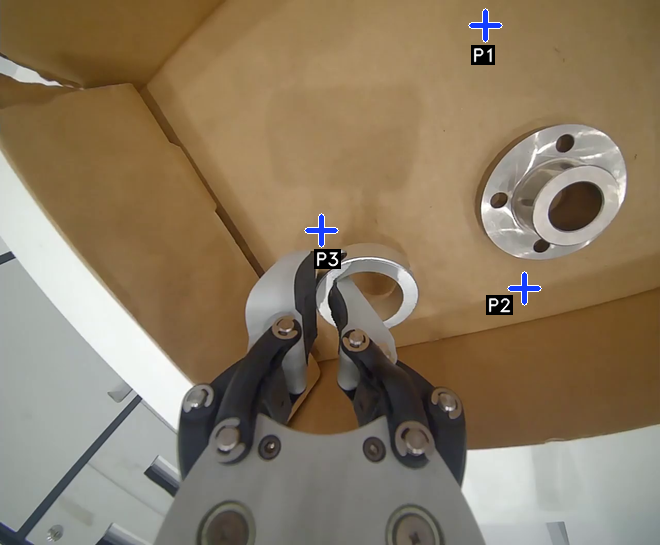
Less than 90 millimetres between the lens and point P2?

No.

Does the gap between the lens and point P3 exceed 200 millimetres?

No.

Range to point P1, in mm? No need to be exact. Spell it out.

Eighty-one millimetres.

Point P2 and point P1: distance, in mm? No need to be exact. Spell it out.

One hundred sixteen millimetres.

